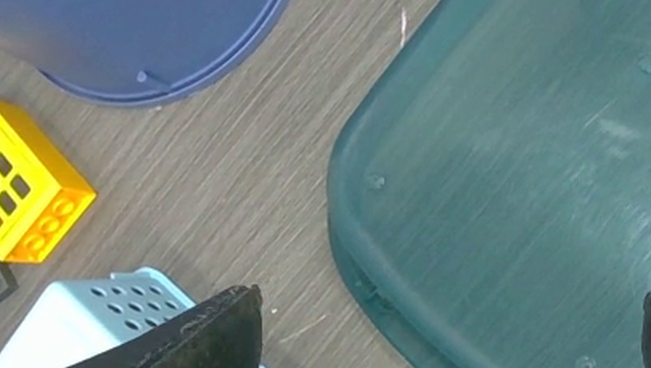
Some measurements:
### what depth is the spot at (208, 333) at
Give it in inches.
4.9 in

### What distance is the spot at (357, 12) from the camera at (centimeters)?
44.5 cm

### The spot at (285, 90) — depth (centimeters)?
45.8 cm

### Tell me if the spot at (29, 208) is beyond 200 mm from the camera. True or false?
True

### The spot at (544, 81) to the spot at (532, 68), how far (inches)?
0.4 in

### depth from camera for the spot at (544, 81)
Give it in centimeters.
38.7 cm

